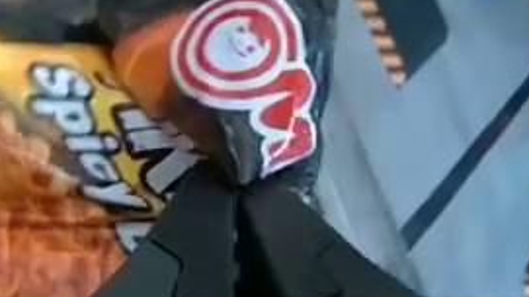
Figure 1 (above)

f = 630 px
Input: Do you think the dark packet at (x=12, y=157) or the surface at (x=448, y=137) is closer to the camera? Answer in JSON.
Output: {"value": "dark packet at (x=12, y=157)"}
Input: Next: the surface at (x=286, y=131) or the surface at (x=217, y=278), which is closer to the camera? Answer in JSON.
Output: {"value": "surface at (x=217, y=278)"}
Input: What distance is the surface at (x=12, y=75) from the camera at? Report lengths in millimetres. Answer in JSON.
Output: {"value_mm": 103}
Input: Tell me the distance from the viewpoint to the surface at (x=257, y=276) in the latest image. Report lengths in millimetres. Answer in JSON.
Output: {"value_mm": 79}
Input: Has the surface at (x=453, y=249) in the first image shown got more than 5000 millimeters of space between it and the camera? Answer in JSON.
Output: {"value": false}
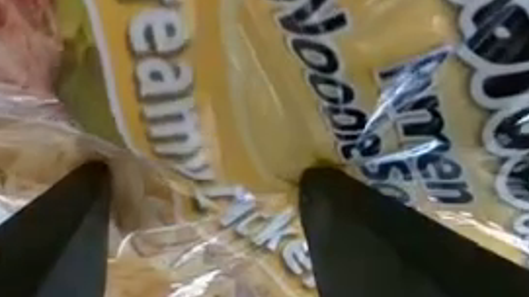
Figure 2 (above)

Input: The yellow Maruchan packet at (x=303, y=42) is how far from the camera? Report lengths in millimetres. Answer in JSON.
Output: {"value_mm": 85}
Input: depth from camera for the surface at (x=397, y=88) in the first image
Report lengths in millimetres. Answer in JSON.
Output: {"value_mm": 2171}
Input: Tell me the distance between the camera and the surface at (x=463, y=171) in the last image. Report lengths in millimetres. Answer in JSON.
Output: {"value_mm": 102}
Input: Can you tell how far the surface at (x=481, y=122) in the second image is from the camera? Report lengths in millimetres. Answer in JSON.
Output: {"value_mm": 94}
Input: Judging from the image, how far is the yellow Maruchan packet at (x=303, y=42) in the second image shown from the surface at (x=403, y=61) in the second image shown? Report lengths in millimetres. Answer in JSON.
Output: {"value_mm": 13}
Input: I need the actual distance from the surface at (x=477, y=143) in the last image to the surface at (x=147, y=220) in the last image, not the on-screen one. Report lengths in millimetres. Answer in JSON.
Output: {"value_mm": 52}
